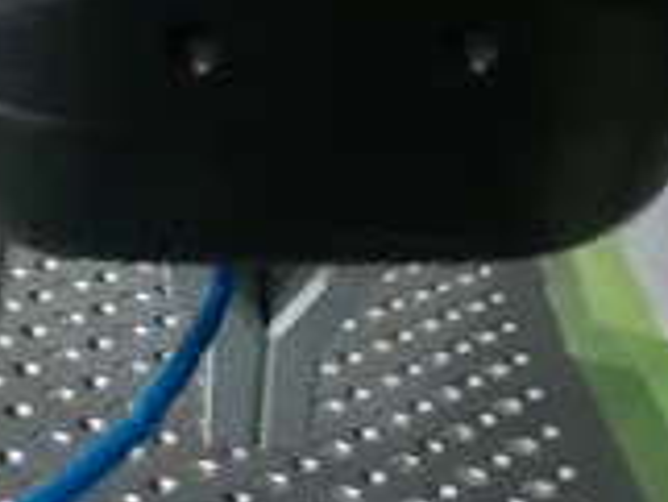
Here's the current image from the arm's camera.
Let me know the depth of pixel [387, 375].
Depth: 39.9 cm.

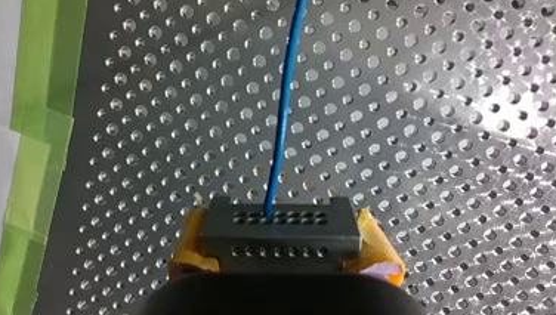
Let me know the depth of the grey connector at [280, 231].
Depth: 11.7 cm.

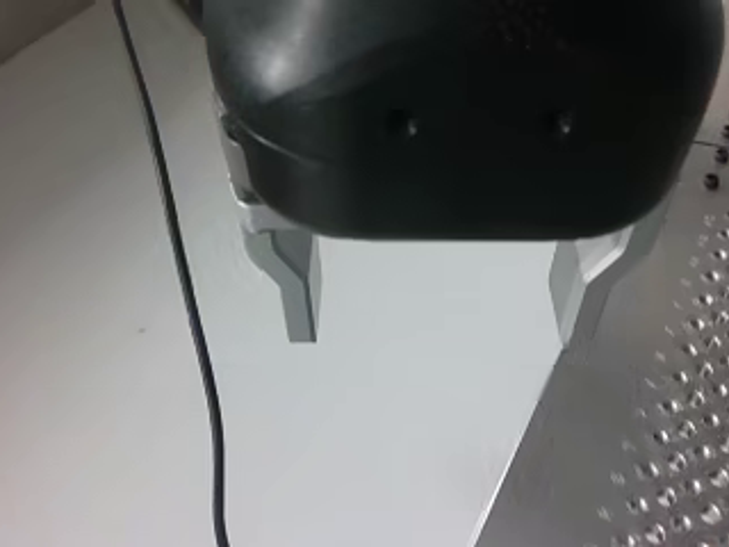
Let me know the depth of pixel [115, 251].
Depth: 51.1 cm.

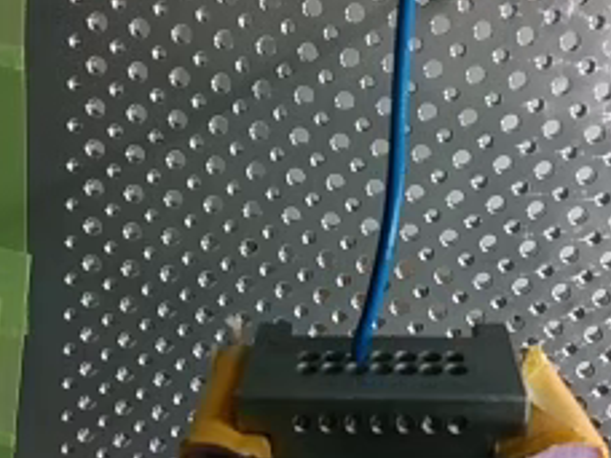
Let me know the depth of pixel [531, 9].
Depth: 36.6 cm.

